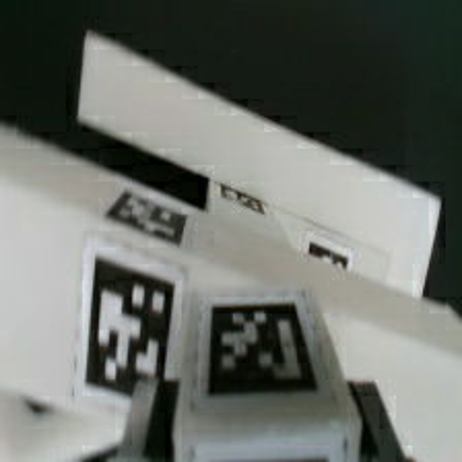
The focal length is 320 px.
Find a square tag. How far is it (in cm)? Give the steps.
Position in the image: (130, 324)
Edges: (84, 320), (178, 328)
Span in the image = √((178 − 84)² + (328 − 320)²) = 94 px
Actual span ≈ 2.6 cm
Distance from the camera = focal length × actual span ÷ span in the image = 320 × 2.6 ÷ 94 = 8.9 cm
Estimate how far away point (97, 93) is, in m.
0.152
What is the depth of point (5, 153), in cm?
9.4
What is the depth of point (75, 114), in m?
0.172
